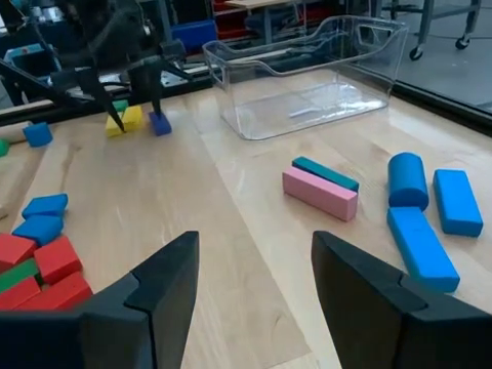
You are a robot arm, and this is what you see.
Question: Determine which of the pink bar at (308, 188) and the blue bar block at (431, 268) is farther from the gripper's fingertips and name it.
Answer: the pink bar

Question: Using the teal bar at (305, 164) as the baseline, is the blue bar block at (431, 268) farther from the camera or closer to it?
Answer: closer

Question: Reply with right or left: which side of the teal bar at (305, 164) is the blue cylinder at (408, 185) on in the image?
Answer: right

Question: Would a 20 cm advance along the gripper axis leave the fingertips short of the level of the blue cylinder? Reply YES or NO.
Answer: NO

